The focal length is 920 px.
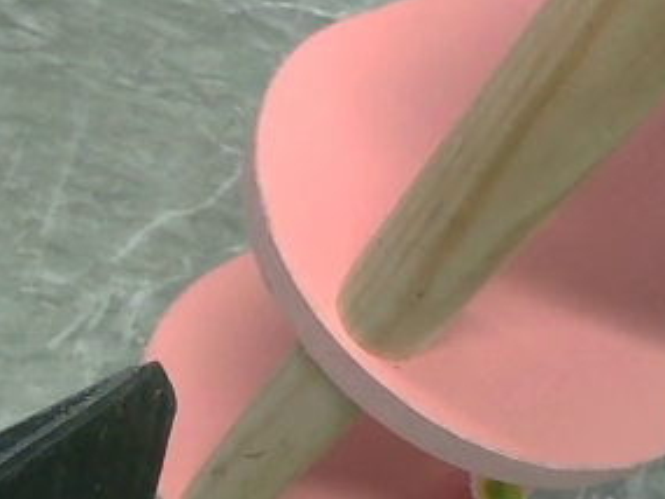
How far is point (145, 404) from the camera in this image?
0.477 ft

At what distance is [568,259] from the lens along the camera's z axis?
286mm

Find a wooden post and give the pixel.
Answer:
(535, 138)

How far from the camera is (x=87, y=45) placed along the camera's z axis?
0.530 metres

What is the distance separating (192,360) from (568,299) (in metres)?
0.191

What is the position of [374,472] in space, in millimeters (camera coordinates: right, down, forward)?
(20, 101, 410)

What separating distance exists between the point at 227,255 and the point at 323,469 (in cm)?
13.5

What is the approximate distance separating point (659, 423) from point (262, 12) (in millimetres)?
418

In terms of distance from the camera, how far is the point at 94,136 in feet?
1.626

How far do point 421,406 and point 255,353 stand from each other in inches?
7.69

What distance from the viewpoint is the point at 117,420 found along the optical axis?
13.3 centimetres

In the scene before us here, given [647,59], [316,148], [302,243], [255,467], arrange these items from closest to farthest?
[647,59] < [302,243] < [316,148] < [255,467]

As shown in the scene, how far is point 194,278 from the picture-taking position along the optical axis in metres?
0.469

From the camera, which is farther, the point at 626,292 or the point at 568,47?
the point at 626,292

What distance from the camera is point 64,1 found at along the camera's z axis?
0.542 meters

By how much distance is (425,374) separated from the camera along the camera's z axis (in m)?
0.243

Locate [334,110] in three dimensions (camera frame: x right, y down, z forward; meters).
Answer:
(0.002, -0.043, 0.287)

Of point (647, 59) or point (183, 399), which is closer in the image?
point (647, 59)
